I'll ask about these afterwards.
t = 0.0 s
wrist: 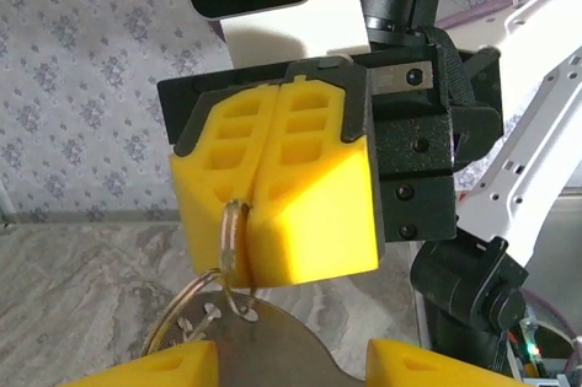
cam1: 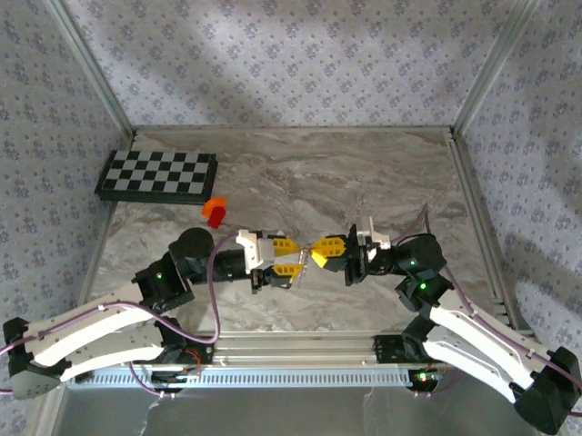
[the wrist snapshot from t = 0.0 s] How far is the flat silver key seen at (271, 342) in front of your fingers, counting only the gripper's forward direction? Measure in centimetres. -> 1.0
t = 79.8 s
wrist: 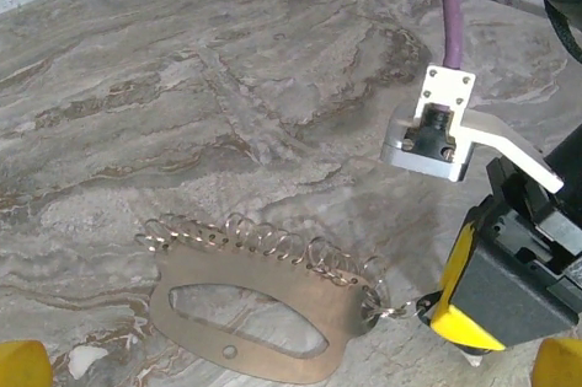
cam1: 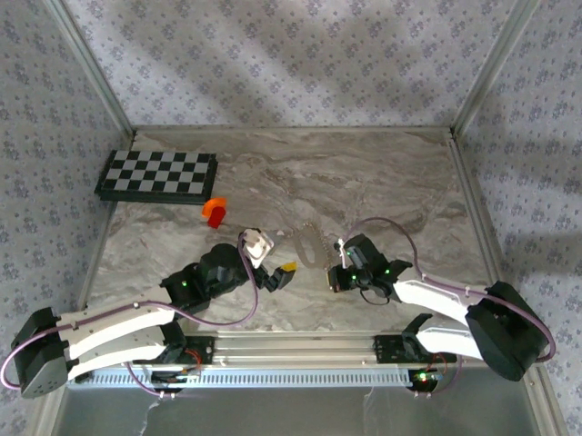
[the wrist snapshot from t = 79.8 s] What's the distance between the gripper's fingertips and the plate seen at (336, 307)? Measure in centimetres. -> 21.2
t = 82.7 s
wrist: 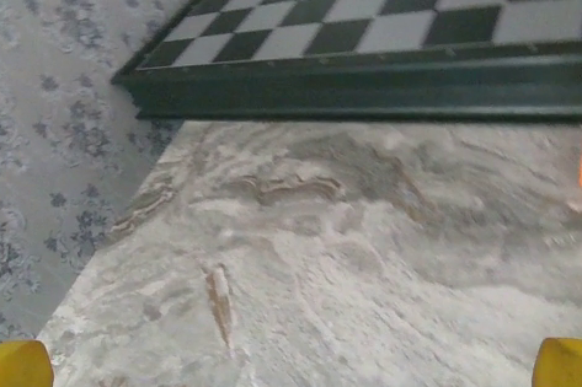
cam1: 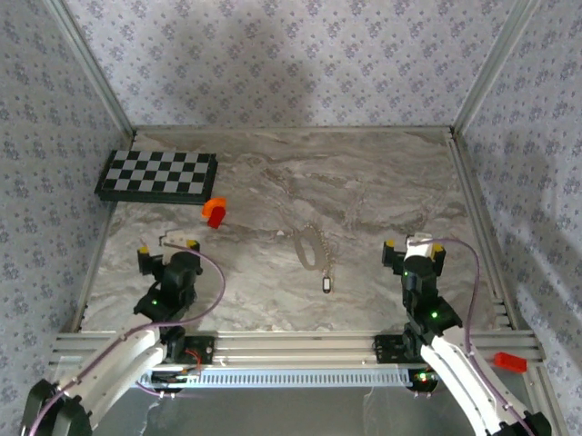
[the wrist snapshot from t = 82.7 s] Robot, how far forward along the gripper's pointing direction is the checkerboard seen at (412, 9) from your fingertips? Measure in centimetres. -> 26.0
